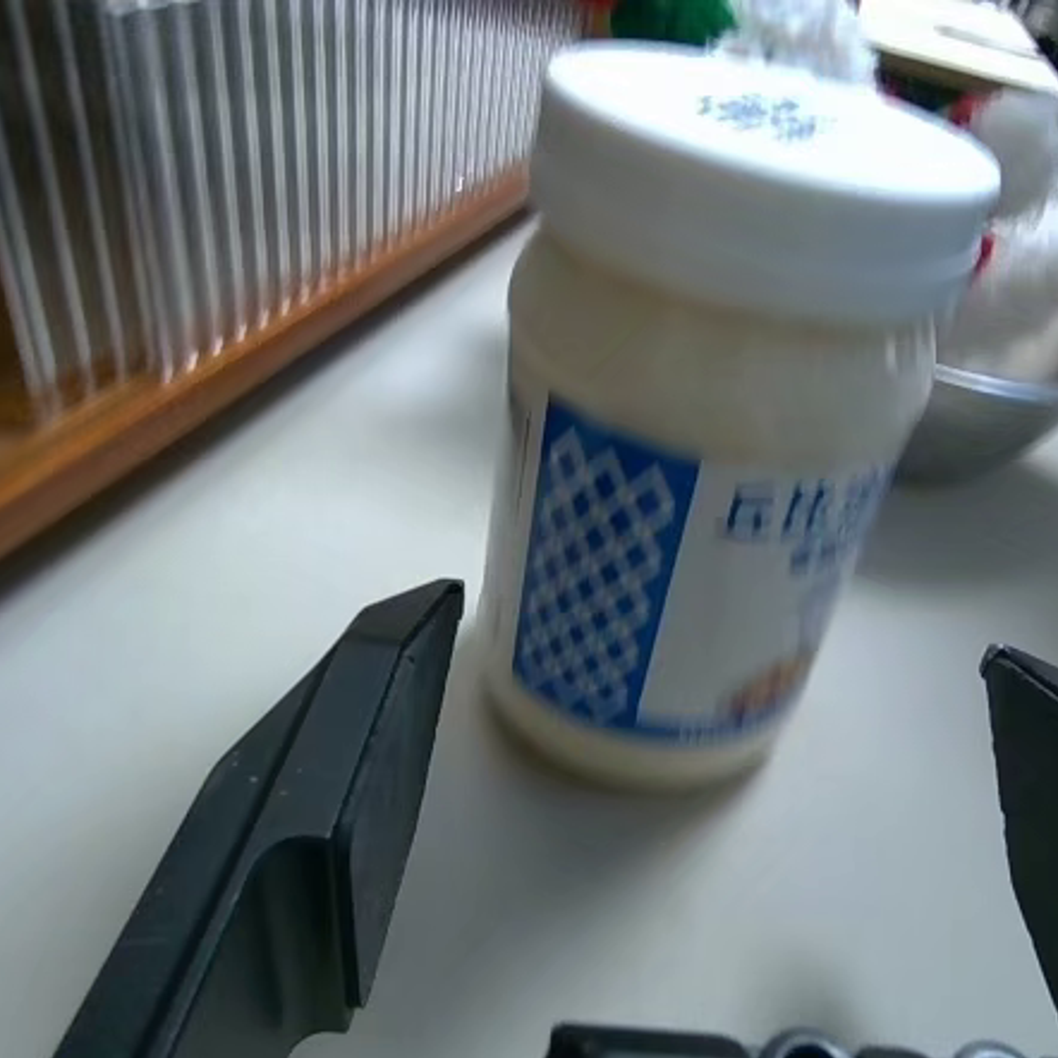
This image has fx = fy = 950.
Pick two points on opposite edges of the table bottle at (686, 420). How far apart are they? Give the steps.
Physical size ≈ 5.5 cm
Edge pixels: (508, 391), (898, 455)
Apparent size = √((898 − 508)² + (455 − 391)²) = 395 px
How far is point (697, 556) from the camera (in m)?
0.128
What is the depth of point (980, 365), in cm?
23.8
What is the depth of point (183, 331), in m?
0.188
